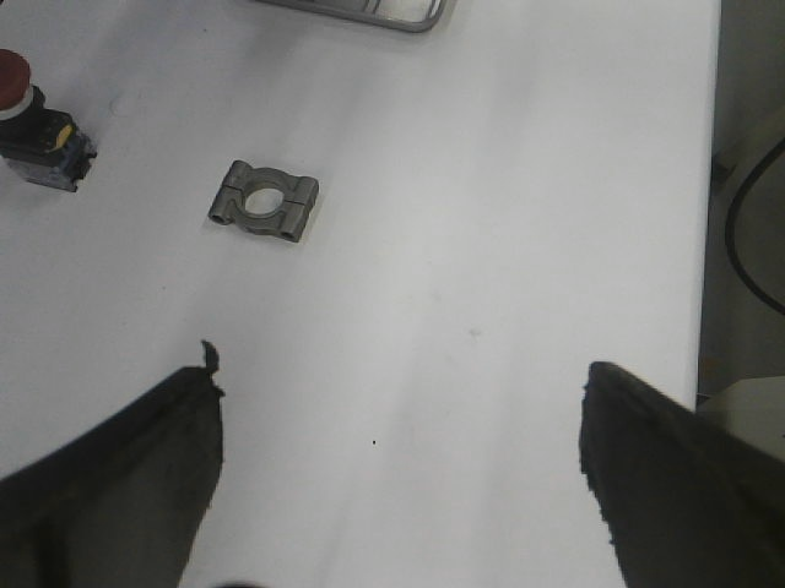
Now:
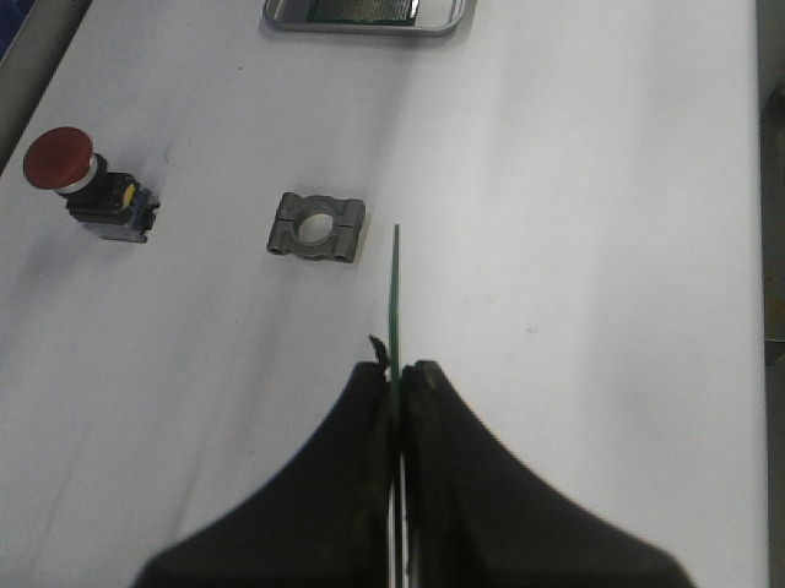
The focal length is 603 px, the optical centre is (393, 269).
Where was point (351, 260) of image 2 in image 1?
[298, 238]
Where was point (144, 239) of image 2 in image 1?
[74, 188]
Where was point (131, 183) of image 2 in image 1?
[68, 123]
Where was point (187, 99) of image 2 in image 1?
[142, 51]
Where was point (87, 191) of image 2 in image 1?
[16, 123]
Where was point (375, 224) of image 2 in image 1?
[328, 206]
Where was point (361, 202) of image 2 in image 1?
[315, 181]
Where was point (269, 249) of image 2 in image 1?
[210, 215]
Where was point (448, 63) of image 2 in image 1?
[421, 58]
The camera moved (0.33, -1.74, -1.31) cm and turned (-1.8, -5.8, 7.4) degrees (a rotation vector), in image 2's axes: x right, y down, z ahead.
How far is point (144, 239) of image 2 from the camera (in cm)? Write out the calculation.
Same point in image 1: (74, 188)
Lens distortion: small
With the camera's turn undone = (74, 188) rotated by (1.8, 5.8, -7.4) degrees = (139, 209)
Disparity in y = 209 - 239 = -30 px
Pixels from centre = 209 - 269 = -60 px
Depth = (focal length * move down - pixels from centre * move ahead) / disparity = (603 * (-1.74) - (-60) * (-1.31)) / (-30) = (-1049.22 - 78.6) / (-30) = -1127.82 / (-30) = 37.6 cm
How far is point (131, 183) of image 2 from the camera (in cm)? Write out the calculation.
Same point in image 1: (68, 123)
Lens distortion: small
With the camera's turn undone = (68, 123) rotated by (1.8, 5.8, -7.4) degrees = (125, 148)
Disparity in y = 148 - 183 = -35 px
Pixels from centre = 148 - 269 = -121 px
Depth = (focal length * move down - pixels from centre * move ahead) / disparity = (603 * (-1.74) - (-121) * (-1.31)) / (-35) = (-1049.22 - 158.51) / (-35) = -1207.73 / (-35) = 34.5 cm
